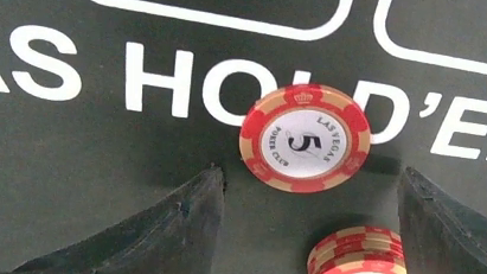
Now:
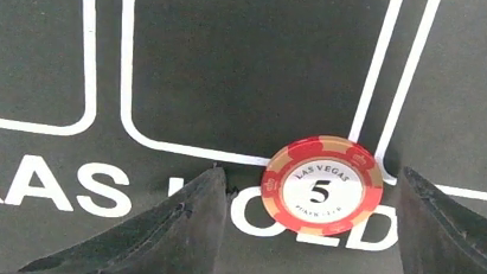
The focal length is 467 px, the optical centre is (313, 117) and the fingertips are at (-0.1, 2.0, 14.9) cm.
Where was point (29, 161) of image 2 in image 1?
out of view
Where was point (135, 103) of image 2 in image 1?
out of view
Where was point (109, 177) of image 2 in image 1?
[51, 44]
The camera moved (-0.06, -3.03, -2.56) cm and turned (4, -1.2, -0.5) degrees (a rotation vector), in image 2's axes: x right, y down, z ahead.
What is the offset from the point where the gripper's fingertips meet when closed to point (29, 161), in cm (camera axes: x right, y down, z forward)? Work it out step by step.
In image 1: out of view, so can't triangulate
Depth by eye ≈ 14.5 cm
Right of the camera ≈ -9.0 cm
Down from the camera ≈ 1.4 cm
From the fingertips = (right, down, depth) - fingertips = (-9.0, 1.4, 14.5) - (-0.1, 2.0, 14.9) = (-8.9, -0.6, -0.4) cm
Between the fingers? no
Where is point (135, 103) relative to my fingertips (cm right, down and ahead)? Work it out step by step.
In image 1: out of view, so can't triangulate
Depth by eye ≈ 13.7 cm
Right of the camera = (x - centre x) × depth / focal length = (135 - 313) × 13.7 / 467 = -5.2 cm
Down from the camera = (y - centre y) × depth / focal length = (103 - 117) × 13.7 / 467 = -0.4 cm
From the fingertips = (right, down, depth) - fingertips = (-5.2, -0.4, 13.7) - (-0.1, 2.0, 14.9) = (-5.1, -2.4, -1.2) cm
Between the fingers? no
